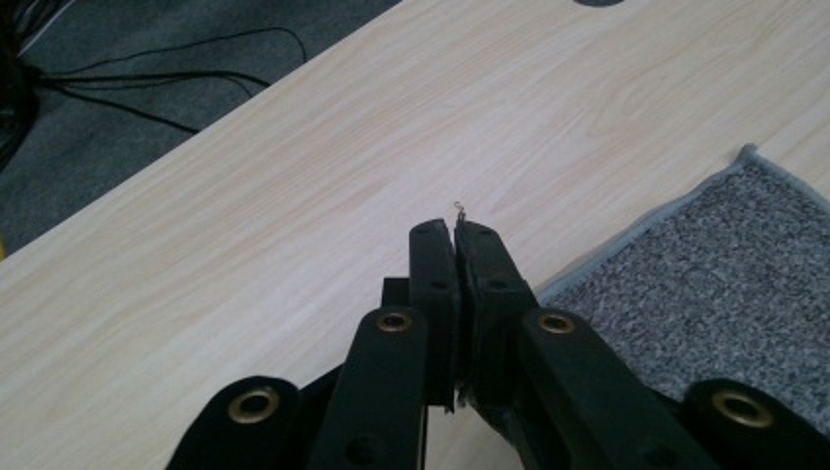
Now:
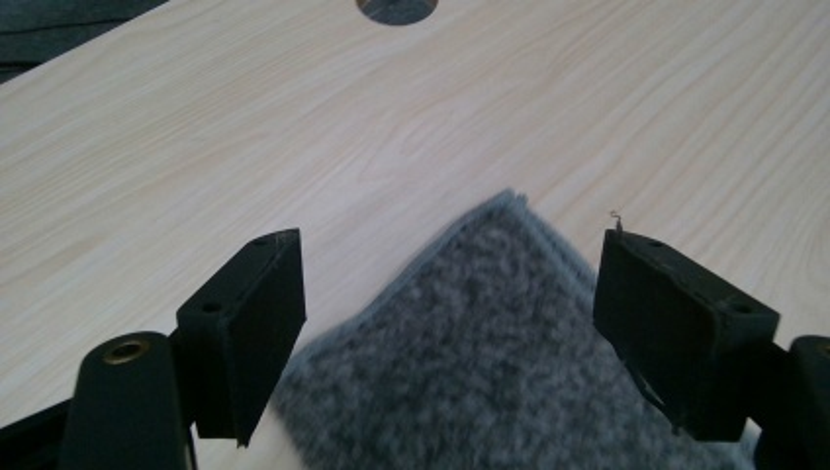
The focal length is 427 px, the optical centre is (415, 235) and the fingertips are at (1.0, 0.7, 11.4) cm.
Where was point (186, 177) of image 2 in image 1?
[445, 134]
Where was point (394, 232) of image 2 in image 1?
[625, 176]
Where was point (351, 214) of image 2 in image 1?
[586, 162]
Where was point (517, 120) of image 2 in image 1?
[728, 81]
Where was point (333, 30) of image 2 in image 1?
[547, 13]
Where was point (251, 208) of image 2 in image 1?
[502, 157]
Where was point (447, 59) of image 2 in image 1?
[652, 32]
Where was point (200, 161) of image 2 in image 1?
[454, 122]
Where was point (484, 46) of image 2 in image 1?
[687, 18]
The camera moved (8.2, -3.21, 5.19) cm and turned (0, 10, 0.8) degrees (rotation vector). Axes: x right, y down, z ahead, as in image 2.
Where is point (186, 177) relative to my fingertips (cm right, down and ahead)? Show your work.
Match in image 1: (445, 134)
Lens distortion: small
Corrected for the turn = (445, 134) rotated by (0, -10, -0.8) degrees = (369, 134)
Shift in x = 369 - 186 = 183 px
Pixels from centre = 369 - 415 = -46 px
Depth = (focal length * move right - pixels from centre * move ahead) / shift = (427 * 8.2 - (-46) * 5.19) / 183 = (3501.4 - (-238.74)) / 183 = 3740.14 / 183 = 20.4 cm
Right of the camera = (x - centre x) * depth / focal length = (186 - 415) * 20.4 / 427 = -10.9 cm
Down from the camera = (y - centre y) * depth / focal length = (177 - 235) * 20.4 / 427 = -2.8 cm
From the fingertips = (right, down, depth) - fingertips = (-10.9, -2.8, 20.4) - (1.0, 0.7, 11.4) = (-11.9, -3.5, 9.0) cm
Between the fingers? no
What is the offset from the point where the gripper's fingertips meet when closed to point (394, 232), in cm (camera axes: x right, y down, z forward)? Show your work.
Match in image 1: (625, 176)
Lens distortion: small
Corrected for the turn = (625, 176) rotated by (0, -10, -0.8) degrees = (538, 178)
Shift in x = 538 - 394 = 144 px
Pixels from centre = 538 - 415 = 123 px
Depth = (focal length * move right - pixels from centre * move ahead) / shift = (427 * 8.2 - 123 * 5.19) / 144 = (3501.4 - 638.37) / 144 = 2863.03 / 144 = 19.9 cm
Right of the camera = (x - centre x) * depth / focal length = (394 - 415) * 19.9 / 427 = -1.0 cm
Down from the camera = (y - centre y) * depth / focal length = (232 - 235) * 19.9 / 427 = -0.1 cm
From the fingertips = (right, down, depth) - fingertips = (-1.0, -0.1, 19.9) - (1.0, 0.7, 11.4) = (-2.0, -0.8, 8.5) cm
Between the fingers? no
